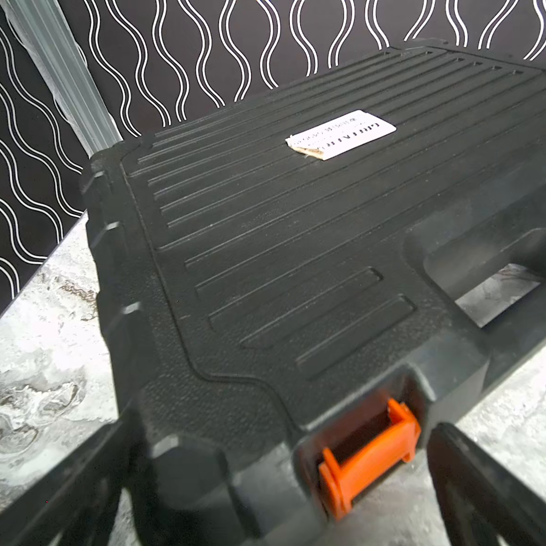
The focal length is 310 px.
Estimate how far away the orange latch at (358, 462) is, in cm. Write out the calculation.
Real size ≈ 3.6 cm
Edges: (323, 491), (414, 416)
Size in pixels = √((414 − 323)² + (491 − 416)²) = 118 px
Distance = focal length × real size / size in pixels = 310 × 3.6 / 118 = 9.5 cm
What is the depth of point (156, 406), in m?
0.098
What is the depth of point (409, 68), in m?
0.275
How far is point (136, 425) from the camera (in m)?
0.096
